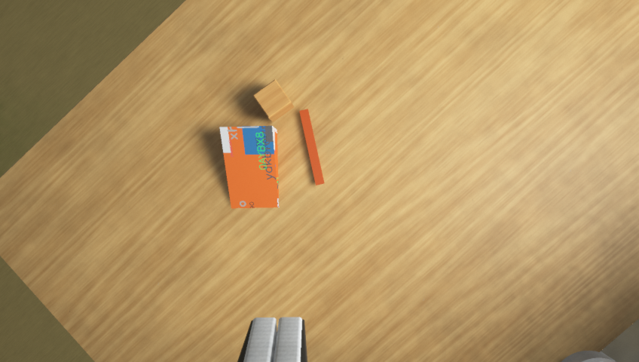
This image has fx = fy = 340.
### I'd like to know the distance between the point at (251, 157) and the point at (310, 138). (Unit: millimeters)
78 mm.

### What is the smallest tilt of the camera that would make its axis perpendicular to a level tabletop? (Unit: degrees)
2°.

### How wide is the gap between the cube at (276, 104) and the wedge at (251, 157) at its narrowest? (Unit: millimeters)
10 mm.

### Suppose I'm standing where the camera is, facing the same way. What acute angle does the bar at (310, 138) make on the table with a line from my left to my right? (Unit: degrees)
77°.

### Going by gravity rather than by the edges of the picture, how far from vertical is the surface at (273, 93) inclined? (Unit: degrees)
90°.

